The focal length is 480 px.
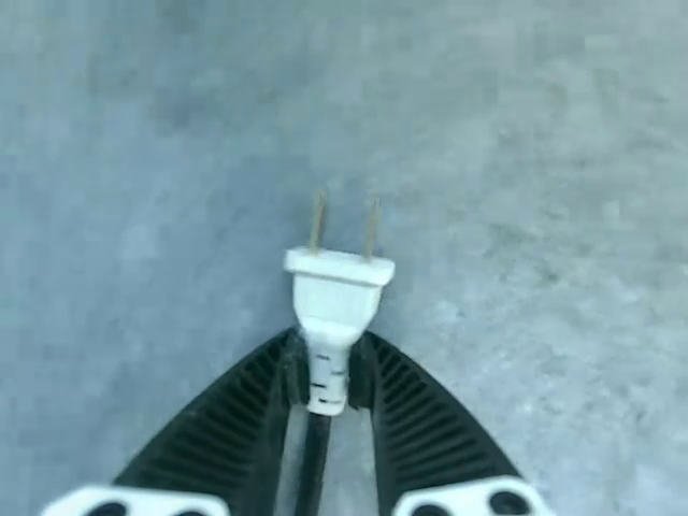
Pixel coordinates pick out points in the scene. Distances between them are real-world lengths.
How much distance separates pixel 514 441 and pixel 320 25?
4.82 inches

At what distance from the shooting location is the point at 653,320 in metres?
0.129

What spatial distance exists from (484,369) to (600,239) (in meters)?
0.046

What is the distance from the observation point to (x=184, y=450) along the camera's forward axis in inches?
3.44

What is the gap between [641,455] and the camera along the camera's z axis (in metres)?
0.131

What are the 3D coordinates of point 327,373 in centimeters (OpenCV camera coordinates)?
(-0.7, 2.9, 12.2)

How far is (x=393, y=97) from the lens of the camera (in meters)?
0.128

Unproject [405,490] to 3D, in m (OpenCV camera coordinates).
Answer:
(0.008, 0.040, 0.083)

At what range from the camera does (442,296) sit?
13.1 centimetres

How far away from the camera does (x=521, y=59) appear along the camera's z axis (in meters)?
0.127

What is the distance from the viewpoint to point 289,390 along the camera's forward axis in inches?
4.45

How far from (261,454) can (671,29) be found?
142 mm

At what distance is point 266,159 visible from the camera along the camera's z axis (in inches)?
5.15

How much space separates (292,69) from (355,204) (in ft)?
0.129

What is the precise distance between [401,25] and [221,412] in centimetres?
10.4

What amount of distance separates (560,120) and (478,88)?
0.075ft

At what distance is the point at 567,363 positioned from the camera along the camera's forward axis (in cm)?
13.0

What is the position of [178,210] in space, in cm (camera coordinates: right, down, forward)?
(-4.8, -1.3, 13.2)
